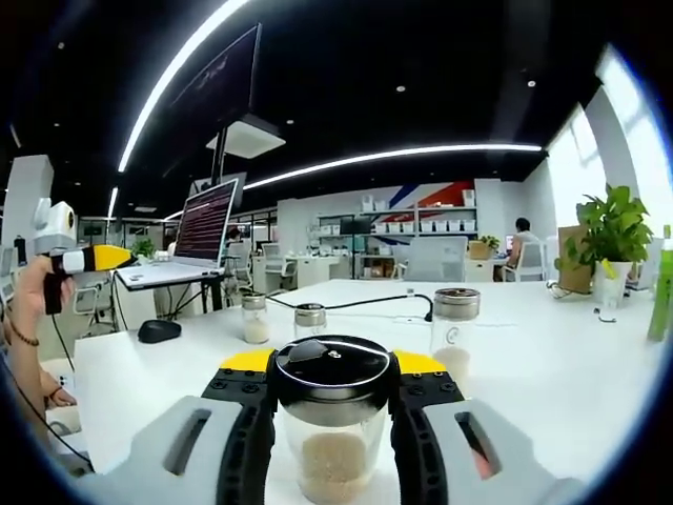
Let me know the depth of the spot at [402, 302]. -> Approximately 67.5 centimeters
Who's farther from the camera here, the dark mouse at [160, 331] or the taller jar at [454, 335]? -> The dark mouse
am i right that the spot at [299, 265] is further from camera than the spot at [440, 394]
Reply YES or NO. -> YES
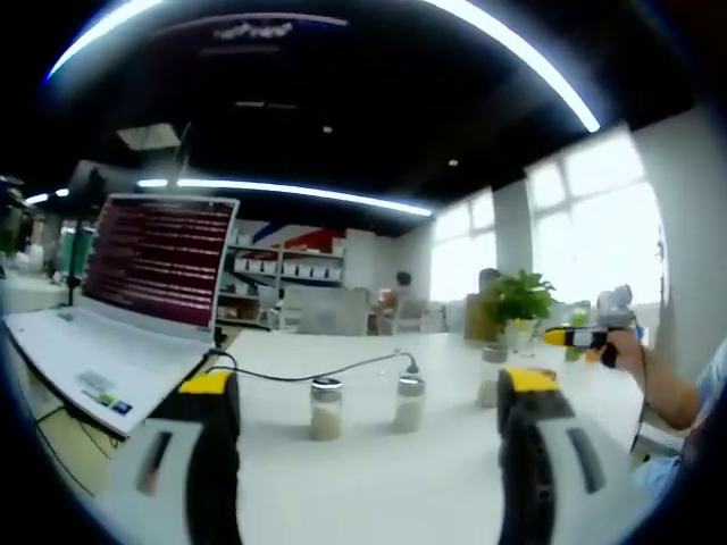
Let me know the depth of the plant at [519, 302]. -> Approximately 93.2 centimeters
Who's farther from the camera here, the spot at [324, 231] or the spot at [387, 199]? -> The spot at [324, 231]
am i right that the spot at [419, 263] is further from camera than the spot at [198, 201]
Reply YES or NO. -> YES
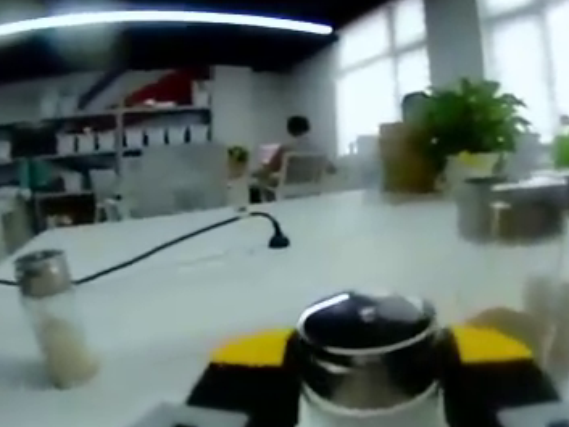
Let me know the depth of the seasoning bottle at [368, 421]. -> Approximately 9.0 centimeters
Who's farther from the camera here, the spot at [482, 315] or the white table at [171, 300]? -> The white table at [171, 300]
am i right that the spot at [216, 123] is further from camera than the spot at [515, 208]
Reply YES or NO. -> YES
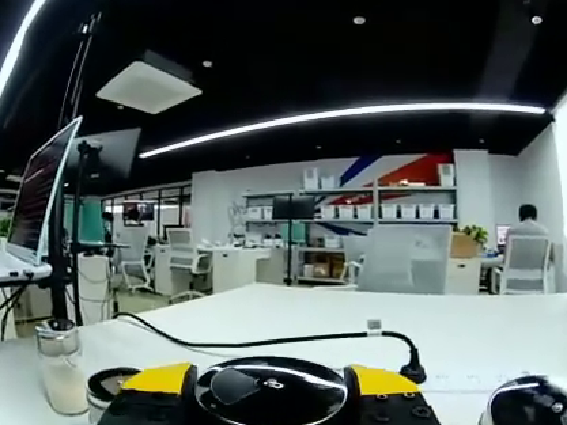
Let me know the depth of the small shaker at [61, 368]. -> Approximately 16.8 centimeters
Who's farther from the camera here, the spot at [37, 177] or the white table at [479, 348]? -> The spot at [37, 177]
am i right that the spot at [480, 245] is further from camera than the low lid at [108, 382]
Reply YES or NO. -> YES
